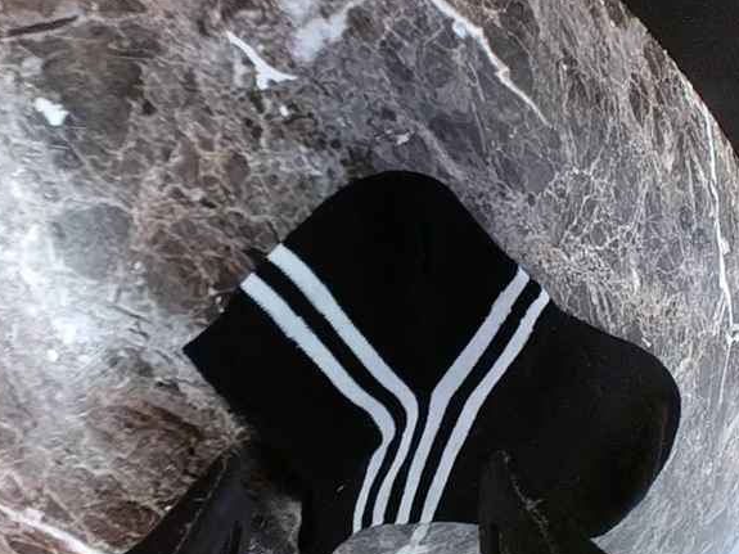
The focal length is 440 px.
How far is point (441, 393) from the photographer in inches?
4.37

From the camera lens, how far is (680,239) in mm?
153

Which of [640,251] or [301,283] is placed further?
[640,251]

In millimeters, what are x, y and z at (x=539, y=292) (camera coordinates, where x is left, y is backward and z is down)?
(-48, -119, 4)

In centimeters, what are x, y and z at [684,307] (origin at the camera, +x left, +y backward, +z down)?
(-14.0, -16.2, 1.3)

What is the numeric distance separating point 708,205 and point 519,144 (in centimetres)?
12.7

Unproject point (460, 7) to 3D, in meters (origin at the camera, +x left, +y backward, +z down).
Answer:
(-0.025, -0.101, -0.072)

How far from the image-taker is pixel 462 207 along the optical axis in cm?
10.6

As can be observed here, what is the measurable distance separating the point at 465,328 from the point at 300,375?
4.3 cm

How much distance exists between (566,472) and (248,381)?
0.378 ft

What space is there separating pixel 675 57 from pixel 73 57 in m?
0.206

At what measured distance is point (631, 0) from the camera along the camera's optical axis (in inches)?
4.79

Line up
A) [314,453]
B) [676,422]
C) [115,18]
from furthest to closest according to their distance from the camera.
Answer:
[676,422] → [314,453] → [115,18]

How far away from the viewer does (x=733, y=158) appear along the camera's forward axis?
170 mm

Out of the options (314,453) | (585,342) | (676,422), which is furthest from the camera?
(676,422)

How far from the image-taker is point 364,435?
103 millimetres

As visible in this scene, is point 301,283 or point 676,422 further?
point 676,422

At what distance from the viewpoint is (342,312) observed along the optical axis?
99 millimetres

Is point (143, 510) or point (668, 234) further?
point (668, 234)

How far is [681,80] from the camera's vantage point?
5.68 inches

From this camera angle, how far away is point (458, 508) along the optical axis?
0.121 meters

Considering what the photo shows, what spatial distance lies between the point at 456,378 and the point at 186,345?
68 mm

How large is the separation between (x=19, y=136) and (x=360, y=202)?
77 mm
